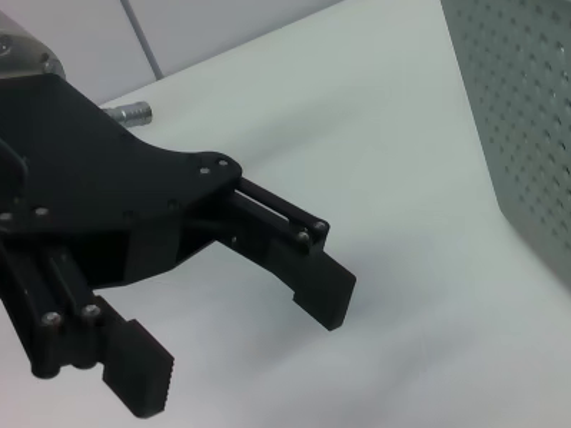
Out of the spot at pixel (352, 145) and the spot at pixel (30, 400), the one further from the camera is the spot at pixel (352, 145).
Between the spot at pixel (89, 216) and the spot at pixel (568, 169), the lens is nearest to the spot at pixel (89, 216).
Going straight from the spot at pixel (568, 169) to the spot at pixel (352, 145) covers 238 mm.
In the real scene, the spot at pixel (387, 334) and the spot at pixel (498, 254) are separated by 66 mm, point to point.
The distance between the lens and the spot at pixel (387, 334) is 380 mm.
